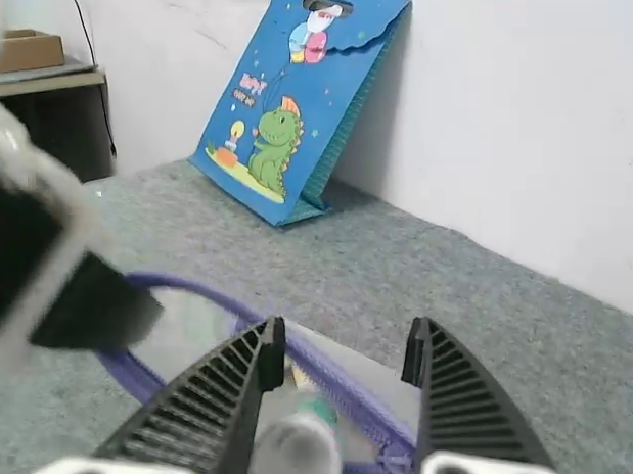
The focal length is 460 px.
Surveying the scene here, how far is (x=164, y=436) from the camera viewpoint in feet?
0.27

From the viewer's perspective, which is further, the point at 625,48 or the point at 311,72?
the point at 311,72

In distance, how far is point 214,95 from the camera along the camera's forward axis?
0.86 metres

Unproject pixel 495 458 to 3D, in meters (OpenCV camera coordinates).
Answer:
(0.030, 0.037, 0.077)

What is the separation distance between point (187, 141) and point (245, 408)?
3.151 feet

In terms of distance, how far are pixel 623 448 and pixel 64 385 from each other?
362mm

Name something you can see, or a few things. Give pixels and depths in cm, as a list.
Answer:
- blue gift bag (292, 106): 53.1 cm

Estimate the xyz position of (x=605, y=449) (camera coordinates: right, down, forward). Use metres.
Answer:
(0.181, 0.134, 0.285)

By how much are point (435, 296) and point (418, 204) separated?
6.71 inches

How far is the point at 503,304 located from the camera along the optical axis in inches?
15.70

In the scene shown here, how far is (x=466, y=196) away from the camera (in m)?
0.50

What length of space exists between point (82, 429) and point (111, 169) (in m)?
1.24

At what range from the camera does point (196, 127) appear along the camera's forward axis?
94.4 centimetres

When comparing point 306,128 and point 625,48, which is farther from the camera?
point 306,128

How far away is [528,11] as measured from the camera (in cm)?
41.0

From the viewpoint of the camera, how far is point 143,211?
1.648 feet

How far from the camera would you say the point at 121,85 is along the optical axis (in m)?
1.18

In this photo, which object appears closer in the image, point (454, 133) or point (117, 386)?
point (117, 386)
